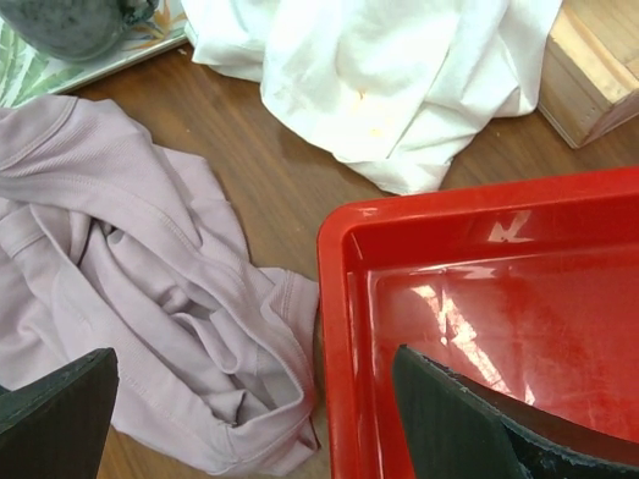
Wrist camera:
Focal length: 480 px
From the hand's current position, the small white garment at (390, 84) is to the right.
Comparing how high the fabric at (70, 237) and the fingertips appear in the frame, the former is higher.
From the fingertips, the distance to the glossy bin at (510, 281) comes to 19.8 centimeters.
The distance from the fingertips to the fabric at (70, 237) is 22.1 centimeters.
